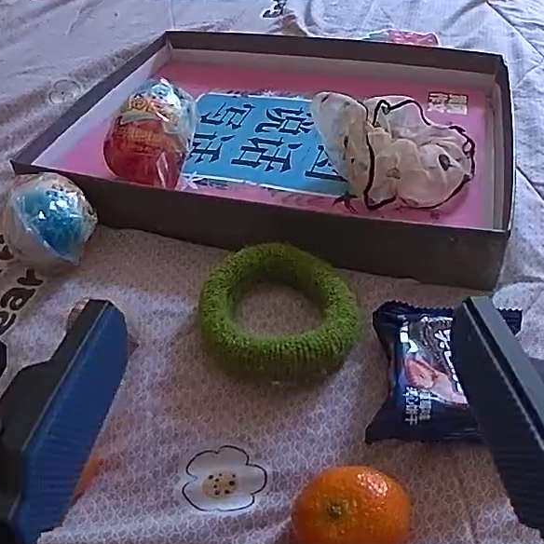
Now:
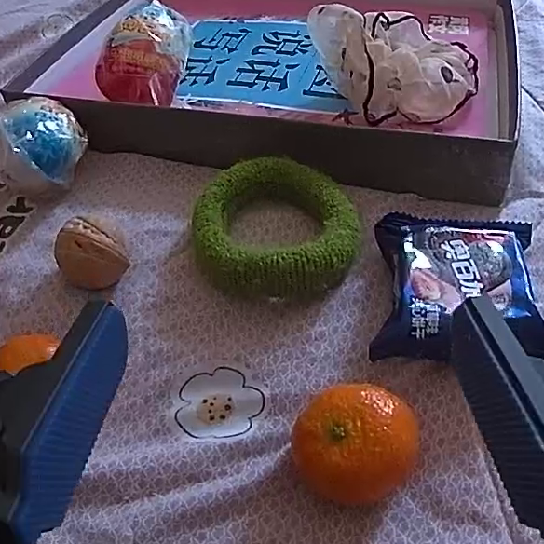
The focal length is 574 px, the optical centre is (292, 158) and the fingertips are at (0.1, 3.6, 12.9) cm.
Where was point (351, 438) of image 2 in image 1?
[347, 516]
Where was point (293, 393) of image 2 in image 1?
[294, 471]
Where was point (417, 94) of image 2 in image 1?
[415, 182]
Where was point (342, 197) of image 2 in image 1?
[341, 284]
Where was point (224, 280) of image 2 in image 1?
[230, 364]
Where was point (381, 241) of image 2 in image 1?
[378, 328]
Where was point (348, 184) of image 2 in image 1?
[348, 269]
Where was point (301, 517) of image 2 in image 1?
out of view
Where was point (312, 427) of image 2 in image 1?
[311, 506]
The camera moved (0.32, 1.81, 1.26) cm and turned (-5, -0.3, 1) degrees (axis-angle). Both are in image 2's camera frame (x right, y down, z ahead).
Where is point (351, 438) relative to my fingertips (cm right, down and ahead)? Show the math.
In image 1: (347, 516)
Lens distortion: too large to triangulate
Estimated depth ≈ 15.6 cm
Right of the camera ≈ 1.8 cm
Down from the camera ≈ 8.3 cm
Offset = (right, down, depth) - fingertips = (1.8, 8.3, 15.6) - (0.1, 3.6, 12.9) = (1.7, 4.7, 2.7) cm
Between the fingers? no
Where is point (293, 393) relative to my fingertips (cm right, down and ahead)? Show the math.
In image 1: (294, 471)
Lens distortion: too large to triangulate
Estimated depth ≈ 19.5 cm
Right of the camera ≈ 0.1 cm
Down from the camera ≈ 8.5 cm
Offset = (right, down, depth) - fingertips = (0.1, 8.5, 19.5) - (0.1, 3.6, 12.9) = (0.0, 4.9, 6.6) cm
Between the fingers? no
